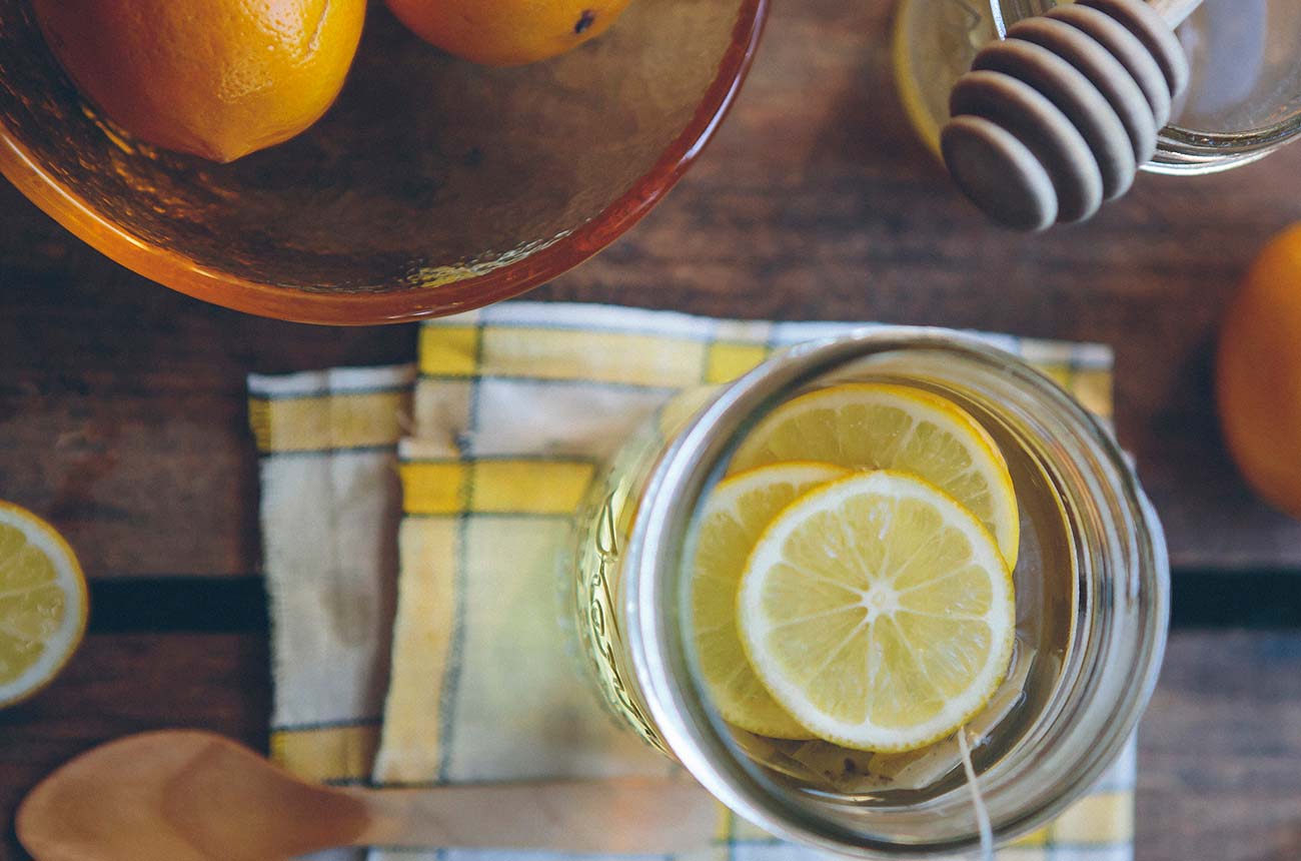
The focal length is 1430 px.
<question>Could you estimate how far the lemon slice seen at <877, 612> is from the camera, in mm?</question>
<answer>290 mm</answer>
<question>Depth-wise, how much farther is the wooden spoon handle seen at <544, 817> than the point at <205, 28>, in mm?</question>
<answer>79 mm</answer>
<question>What's the camera's distance to the point at <502, 631>, in mm?</question>
<answer>353 mm</answer>
<question>In the actual world, the lemon slice seen at <877, 612> is how far from the point at <205, 28>, in mm?</question>
<answer>173 mm</answer>
<question>Is the point at <726, 297> less than 200 mm from the camera?</question>
<answer>no</answer>
